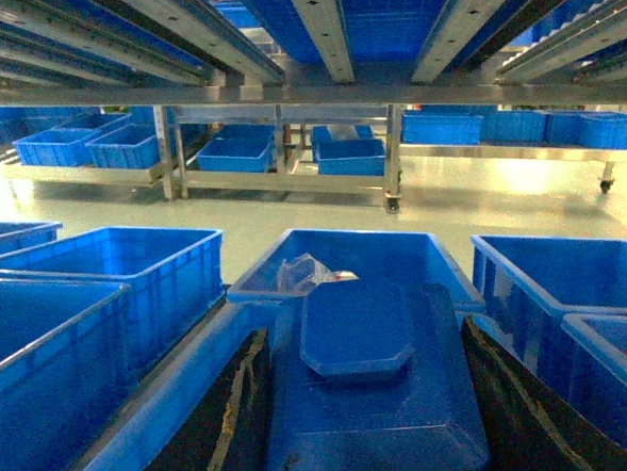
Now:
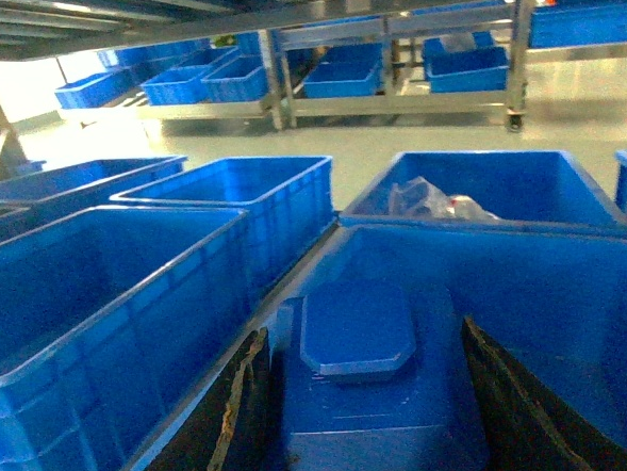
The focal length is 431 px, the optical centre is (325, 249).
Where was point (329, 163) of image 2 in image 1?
[219, 237]
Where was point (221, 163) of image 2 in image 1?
[103, 232]
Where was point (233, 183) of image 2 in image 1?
[114, 255]
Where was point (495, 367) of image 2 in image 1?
on the gripper
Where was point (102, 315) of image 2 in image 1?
out of view
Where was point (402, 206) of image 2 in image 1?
[290, 281]
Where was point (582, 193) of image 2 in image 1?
[447, 272]
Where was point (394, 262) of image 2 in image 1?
hidden
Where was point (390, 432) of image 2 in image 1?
moved
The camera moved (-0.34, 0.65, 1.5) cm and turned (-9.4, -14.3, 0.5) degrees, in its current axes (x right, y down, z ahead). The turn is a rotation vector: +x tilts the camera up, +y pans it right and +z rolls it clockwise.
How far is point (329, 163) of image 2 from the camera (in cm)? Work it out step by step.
Match in image 1: (219, 237)
Lens distortion: small
With the camera's turn undone = (219, 237) rotated by (9.4, 14.3, -0.5) degrees = (328, 167)
Parallax in y = 167 − 163 = 4 px, too small to triangulate
Depth by eye ≈ 101.3 cm
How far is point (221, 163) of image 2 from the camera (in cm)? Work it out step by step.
Match in image 1: (103, 232)
Lens distortion: small
With the camera's turn undone = (103, 232) rotated by (9.4, 14.3, -0.5) degrees = (223, 166)
Parallax in y = 166 − 163 = 3 px, too small to triangulate
Depth by eye ≈ 109.9 cm
